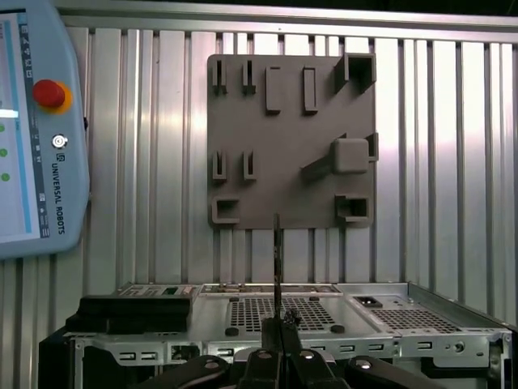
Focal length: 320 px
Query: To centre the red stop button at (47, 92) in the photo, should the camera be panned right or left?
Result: Left.
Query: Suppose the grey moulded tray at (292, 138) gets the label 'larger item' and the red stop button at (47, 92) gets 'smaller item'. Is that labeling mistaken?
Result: No.
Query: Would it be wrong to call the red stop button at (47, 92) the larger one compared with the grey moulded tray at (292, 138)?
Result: Yes.
